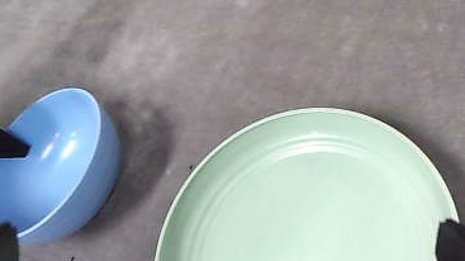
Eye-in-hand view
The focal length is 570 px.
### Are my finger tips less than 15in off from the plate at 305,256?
Yes.

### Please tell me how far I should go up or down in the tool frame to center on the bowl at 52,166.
Down by 6.5in.

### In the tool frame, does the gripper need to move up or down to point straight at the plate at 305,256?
Down.

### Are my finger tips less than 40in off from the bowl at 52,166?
Yes.

